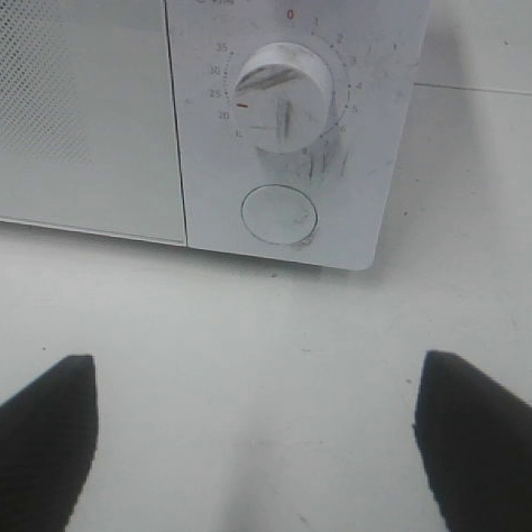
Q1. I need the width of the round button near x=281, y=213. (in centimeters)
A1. I'd put it at 3.5 centimeters.

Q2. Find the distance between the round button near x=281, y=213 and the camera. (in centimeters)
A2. Looks like 25.8 centimeters.

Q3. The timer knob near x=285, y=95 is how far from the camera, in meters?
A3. The depth is 0.201 meters.

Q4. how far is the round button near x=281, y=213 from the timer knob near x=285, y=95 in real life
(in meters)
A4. Around 0.069 meters, point to point.

